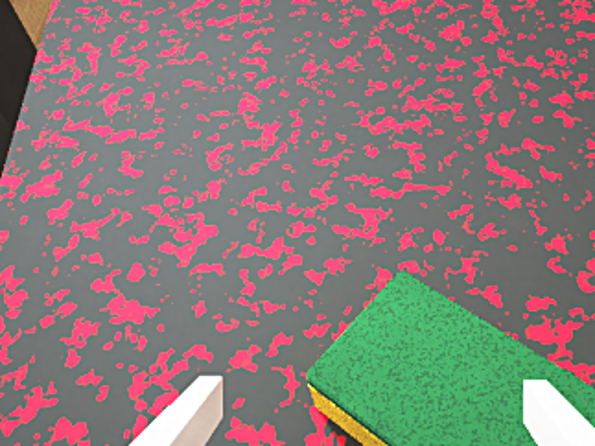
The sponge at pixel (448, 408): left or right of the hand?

right

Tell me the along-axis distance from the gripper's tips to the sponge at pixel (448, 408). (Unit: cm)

6.3 centimeters

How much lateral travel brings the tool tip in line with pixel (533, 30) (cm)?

right 10.6 centimeters

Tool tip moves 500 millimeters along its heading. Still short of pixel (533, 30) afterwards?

no

